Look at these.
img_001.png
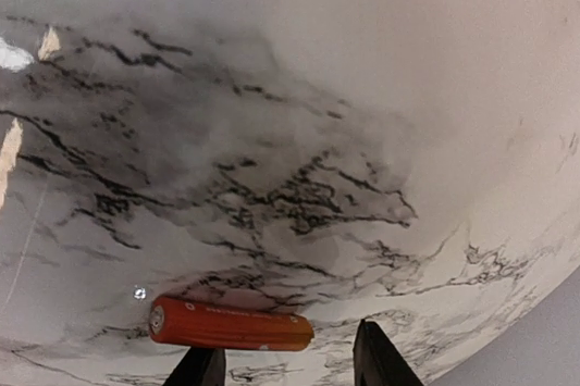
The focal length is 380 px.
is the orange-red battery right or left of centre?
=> left
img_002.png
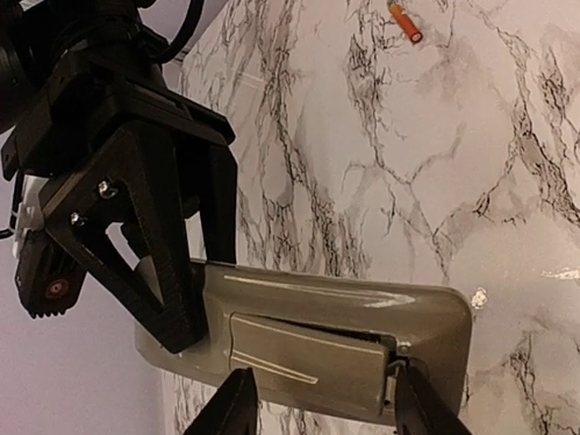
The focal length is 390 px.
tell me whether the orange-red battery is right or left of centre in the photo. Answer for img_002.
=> right
